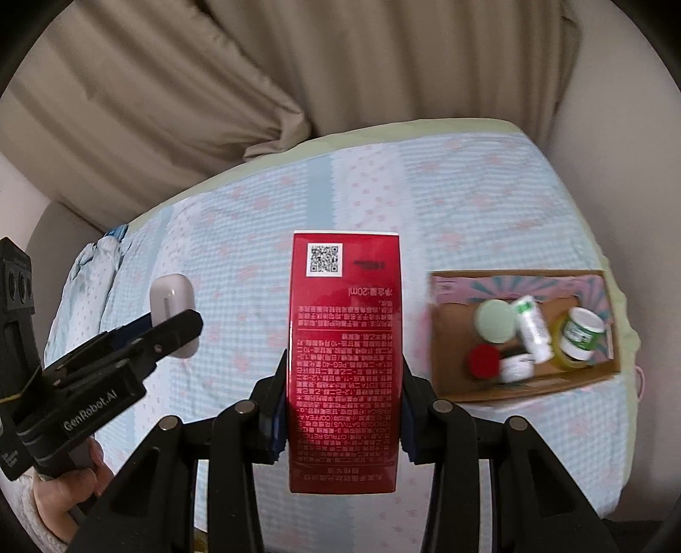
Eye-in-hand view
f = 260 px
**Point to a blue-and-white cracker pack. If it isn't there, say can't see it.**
can't see it

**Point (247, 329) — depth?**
47.6 cm

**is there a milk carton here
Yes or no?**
no

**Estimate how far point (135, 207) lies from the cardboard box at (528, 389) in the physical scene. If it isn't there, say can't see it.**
137.1 cm

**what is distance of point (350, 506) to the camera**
29.8 cm

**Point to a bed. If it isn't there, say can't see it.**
(256, 238)

